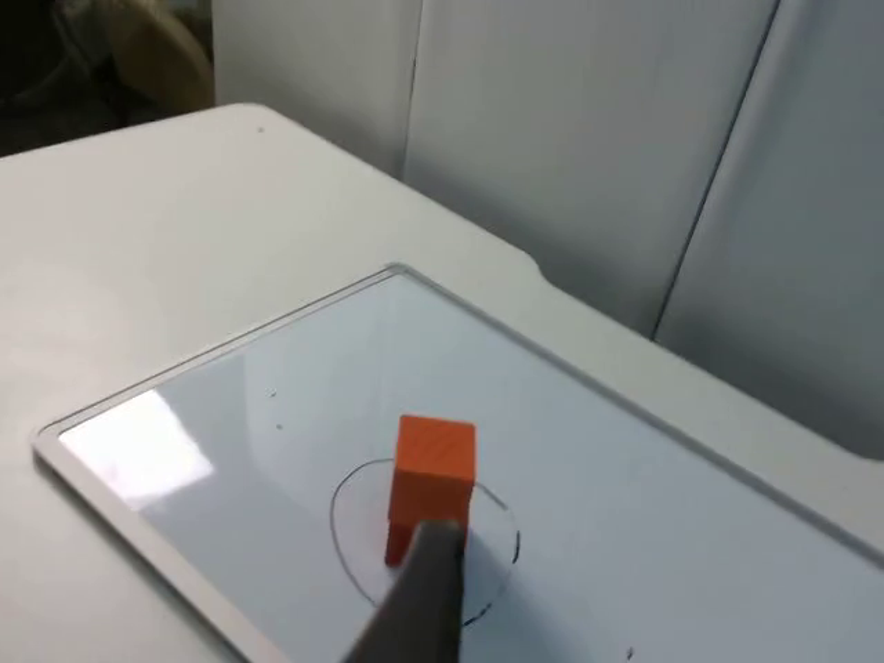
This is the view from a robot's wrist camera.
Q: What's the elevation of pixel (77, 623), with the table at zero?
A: 0 millimeters
